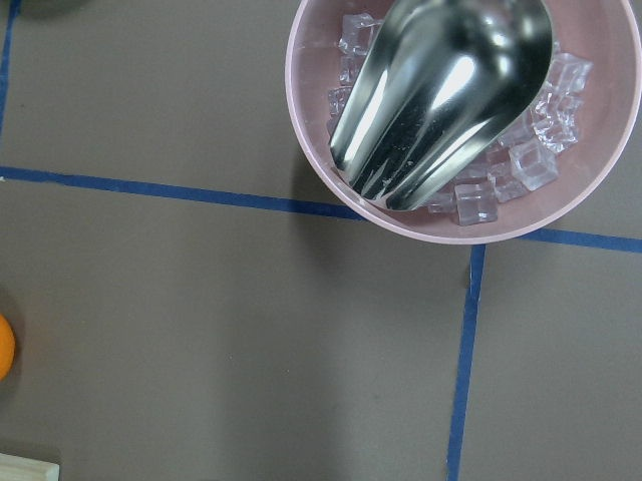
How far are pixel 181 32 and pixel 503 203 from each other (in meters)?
0.28

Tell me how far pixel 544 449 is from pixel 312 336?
0.19 m

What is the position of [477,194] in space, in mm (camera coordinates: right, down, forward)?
(104, -29, 309)

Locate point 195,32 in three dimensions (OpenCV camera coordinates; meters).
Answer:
(-0.103, -0.168, 0.376)

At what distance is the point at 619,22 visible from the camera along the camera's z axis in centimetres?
26.6

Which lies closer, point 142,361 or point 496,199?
point 496,199

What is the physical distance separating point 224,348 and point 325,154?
0.18 meters

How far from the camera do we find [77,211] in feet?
1.25

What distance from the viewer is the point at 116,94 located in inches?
14.95

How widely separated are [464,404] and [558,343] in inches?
3.30

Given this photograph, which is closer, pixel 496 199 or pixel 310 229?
pixel 496 199

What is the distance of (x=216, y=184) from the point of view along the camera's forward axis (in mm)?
372

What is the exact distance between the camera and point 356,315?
36.1 centimetres

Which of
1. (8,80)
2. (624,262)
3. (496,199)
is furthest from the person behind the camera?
(8,80)

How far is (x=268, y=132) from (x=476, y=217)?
0.568 feet

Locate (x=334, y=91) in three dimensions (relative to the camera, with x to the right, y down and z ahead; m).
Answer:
(0.009, -0.103, 0.325)

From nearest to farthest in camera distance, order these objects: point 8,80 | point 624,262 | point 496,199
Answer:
point 496,199
point 624,262
point 8,80

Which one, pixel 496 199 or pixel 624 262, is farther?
pixel 624 262

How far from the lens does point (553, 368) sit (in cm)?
34.9

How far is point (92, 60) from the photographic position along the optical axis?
38.2cm

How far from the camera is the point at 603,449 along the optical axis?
0.34m

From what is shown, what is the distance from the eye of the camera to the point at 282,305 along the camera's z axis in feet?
1.20

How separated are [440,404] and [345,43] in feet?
0.90
